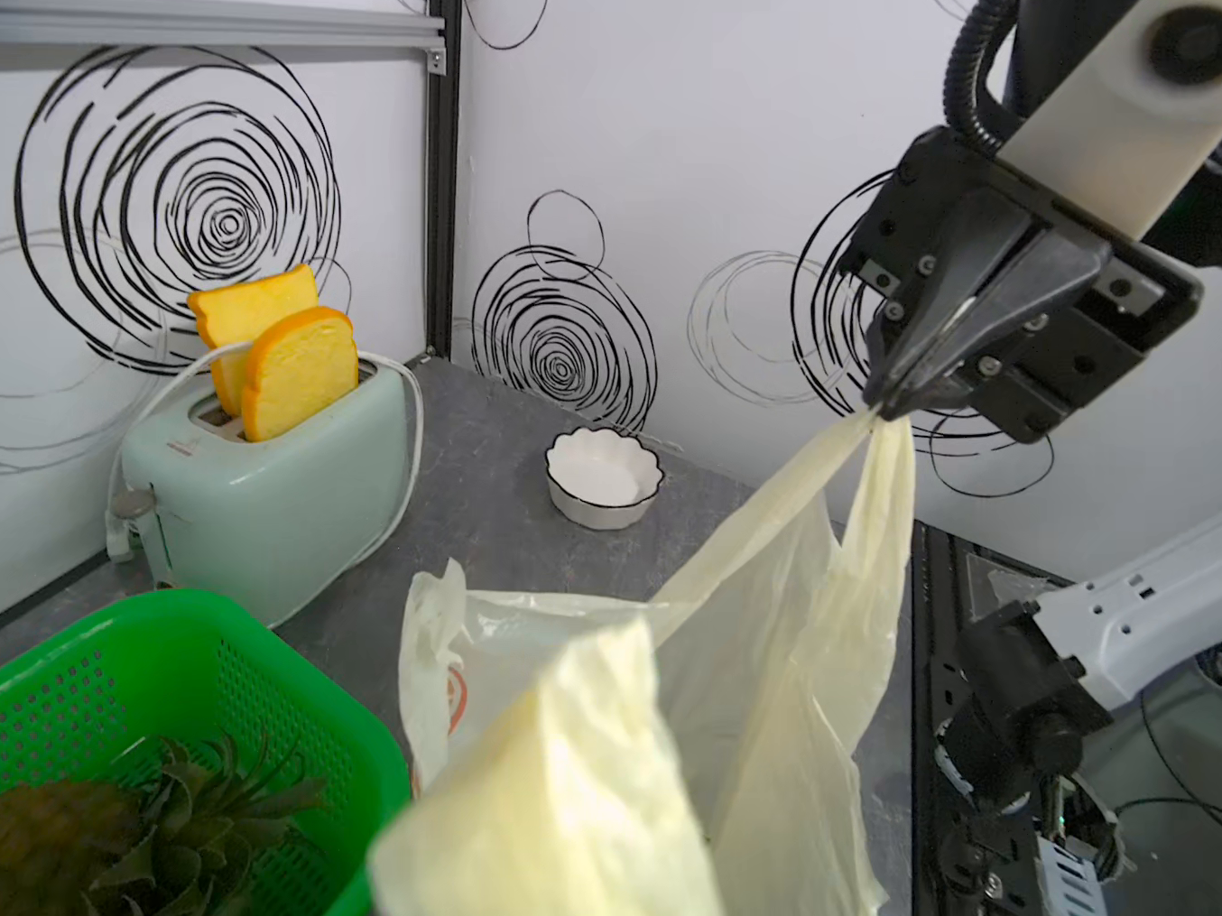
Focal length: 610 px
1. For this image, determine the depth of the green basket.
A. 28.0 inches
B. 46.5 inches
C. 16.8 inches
C.
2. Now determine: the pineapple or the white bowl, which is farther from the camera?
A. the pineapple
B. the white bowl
B.
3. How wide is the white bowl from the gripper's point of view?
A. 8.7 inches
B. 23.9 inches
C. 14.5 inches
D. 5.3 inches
D.
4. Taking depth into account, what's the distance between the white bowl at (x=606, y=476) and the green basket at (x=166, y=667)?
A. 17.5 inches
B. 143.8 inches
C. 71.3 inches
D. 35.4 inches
A.
